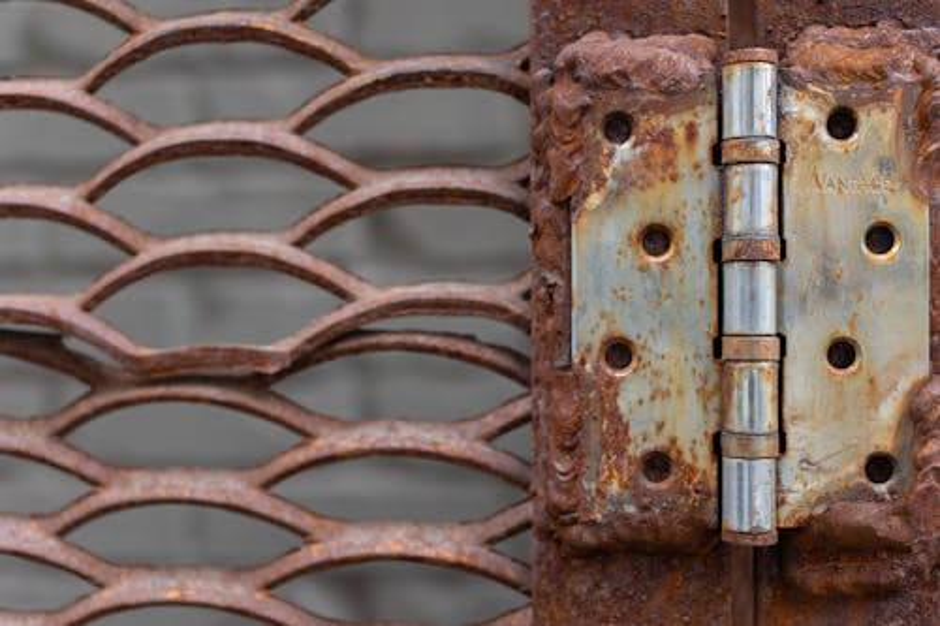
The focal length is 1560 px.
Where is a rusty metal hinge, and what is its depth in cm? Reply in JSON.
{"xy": [737, 286], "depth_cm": 32.9}
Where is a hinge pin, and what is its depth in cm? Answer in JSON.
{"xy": [749, 297], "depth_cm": 32.8}
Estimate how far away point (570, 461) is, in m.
0.342
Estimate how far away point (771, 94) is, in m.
0.329
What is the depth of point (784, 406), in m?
0.332
